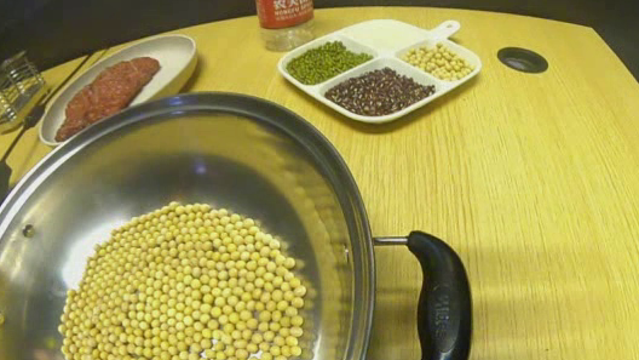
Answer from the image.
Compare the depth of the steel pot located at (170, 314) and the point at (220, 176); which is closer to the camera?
That would be the steel pot located at (170, 314).

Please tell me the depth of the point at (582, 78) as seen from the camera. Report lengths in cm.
It's about 32.7 centimetres away.

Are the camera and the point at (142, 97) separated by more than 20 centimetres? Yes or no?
Yes

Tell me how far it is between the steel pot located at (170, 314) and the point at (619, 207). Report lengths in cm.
approx 30.7 centimetres

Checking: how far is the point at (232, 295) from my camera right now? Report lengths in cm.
That's 20.3 centimetres.

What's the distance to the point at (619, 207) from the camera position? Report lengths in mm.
Maybe 214 millimetres.

